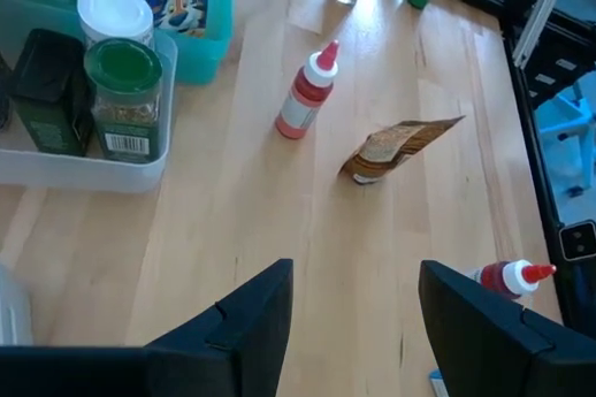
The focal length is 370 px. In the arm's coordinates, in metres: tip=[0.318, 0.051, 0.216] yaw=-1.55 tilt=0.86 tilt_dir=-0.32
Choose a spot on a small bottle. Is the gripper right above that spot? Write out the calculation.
Small bottle: at (311, 90)
Going straight down, the gripper lands at: (233, 346)
Gap right in the picture ~ 0.033 m
Gap up in the picture ~ 0.207 m
Picture right, in the arm's axes = (cos(yaw), sin(yaw)) = (cos(-1.55), sin(-1.55)) = (0.021, -1.000)
Picture up, in the arm's axes = (-sin(yaw), cos(yaw)) = (1.000, 0.021)
Move = gap right * picture right + gap up * picture up = 0.033 * (0.021, -1.000) + 0.207 * (1.000, 0.021) = (0.208, -0.029) m
Goal = tip + move = (0.318, 0.051) + (0.208, -0.029) = (0.526, 0.022) m
Length of the move = sqrt(0.208**2 + (-0.029)**2) = 0.210 m
Lined up (within 0.02 m)? 0.210 >= 0.02, so no
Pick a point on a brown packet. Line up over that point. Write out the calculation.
Brown packet: at (392, 144)
Going straight down, the gripper lands at: (233, 346)
Gap right in the picture ~ 0.116 m
Gap up in the picture ~ 0.175 m
Picture right, in the arm's axes = (cos(yaw), sin(yaw)) = (cos(-1.55), sin(-1.55)) = (0.021, -1.000)
Picture up, in the arm's axes = (-sin(yaw), cos(yaw)) = (1.000, 0.021)
Move = gap right * picture right + gap up * picture up = 0.116 * (0.021, -1.000) + 0.175 * (1.000, 0.021) = (0.177, -0.112) m
Goal = tip + move = (0.318, 0.051) + (0.177, -0.112) = (0.495, -0.061) m
Length of the move = sqrt(0.177**2 + (-0.112)**2) = 0.209 m
Lined up before the move (within 0.02 m)? 0.209 >= 0.02, so no
